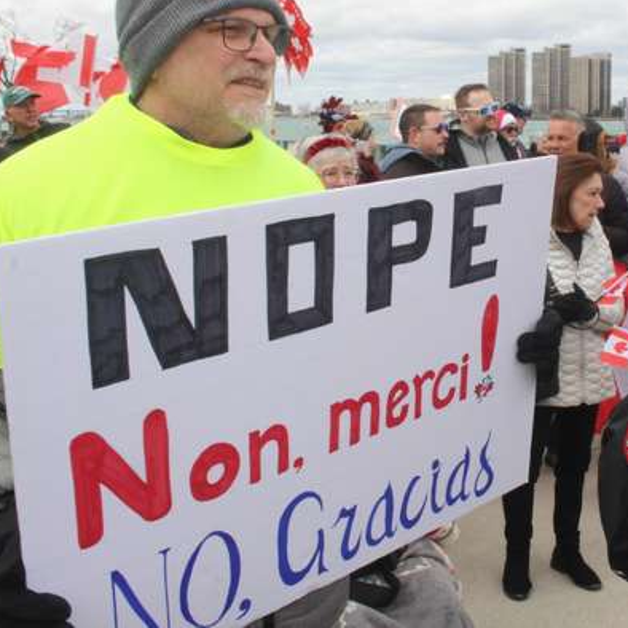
Prompt: Which one is closer up, the black eyeglasses at 246,32 or the surface at 47,346? Tell me briefly.
Response: Looks like the surface at 47,346.

Prompt: Let me check the distance from the black eyeglasses at 246,32 to the neon yellow shirt at 90,198. Tell me briefly.
Response: About 34 cm.

Prompt: What's the spatial distance between the surface at 47,346 and the surface at 193,255? Tell me briefly.
Response: 21 cm or so.

